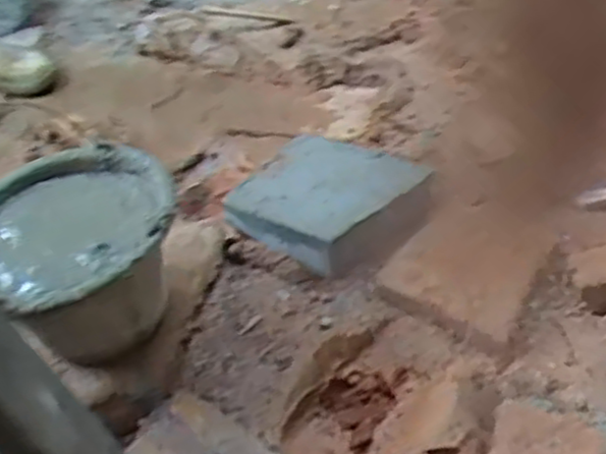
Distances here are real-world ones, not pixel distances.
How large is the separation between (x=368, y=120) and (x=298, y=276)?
0.425 m

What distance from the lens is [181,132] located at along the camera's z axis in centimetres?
142.3

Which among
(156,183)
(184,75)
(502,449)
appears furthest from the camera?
(184,75)

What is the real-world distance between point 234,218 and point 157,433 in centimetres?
33.4

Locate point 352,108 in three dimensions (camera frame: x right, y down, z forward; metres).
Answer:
(0.092, -0.219, 1.382)

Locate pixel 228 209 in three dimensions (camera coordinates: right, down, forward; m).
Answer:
(-0.104, -0.025, 1.058)

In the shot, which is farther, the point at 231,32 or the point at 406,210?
the point at 231,32

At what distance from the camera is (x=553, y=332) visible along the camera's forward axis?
3.002ft

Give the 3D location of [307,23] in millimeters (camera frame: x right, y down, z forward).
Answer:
(9, -462, 1708)

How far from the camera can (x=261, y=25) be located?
1.711m

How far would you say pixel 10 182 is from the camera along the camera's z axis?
3.064 ft

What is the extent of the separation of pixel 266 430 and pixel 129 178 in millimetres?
336

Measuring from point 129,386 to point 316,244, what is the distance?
1.012ft

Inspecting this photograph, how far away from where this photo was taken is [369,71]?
1.487 meters

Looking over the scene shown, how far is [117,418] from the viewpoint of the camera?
86.5 cm

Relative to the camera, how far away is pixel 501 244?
0.984 metres

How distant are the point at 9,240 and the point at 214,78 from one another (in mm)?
801

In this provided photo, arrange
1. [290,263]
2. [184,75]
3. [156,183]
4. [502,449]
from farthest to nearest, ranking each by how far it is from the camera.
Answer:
1. [184,75]
2. [290,263]
3. [156,183]
4. [502,449]

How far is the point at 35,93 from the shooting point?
161.5 cm

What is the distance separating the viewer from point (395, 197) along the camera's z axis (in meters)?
1.028

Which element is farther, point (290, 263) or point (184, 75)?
point (184, 75)

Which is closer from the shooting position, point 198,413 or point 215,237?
point 198,413

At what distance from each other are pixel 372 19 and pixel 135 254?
109.1 cm
